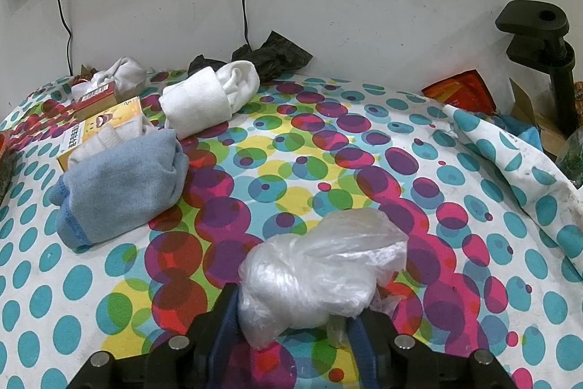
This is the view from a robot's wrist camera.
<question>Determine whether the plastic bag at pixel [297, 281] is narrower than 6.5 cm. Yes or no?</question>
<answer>yes</answer>
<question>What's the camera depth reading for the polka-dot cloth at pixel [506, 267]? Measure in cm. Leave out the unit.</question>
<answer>13.2</answer>
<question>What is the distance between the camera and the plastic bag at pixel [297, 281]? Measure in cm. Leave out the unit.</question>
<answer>9.3</answer>
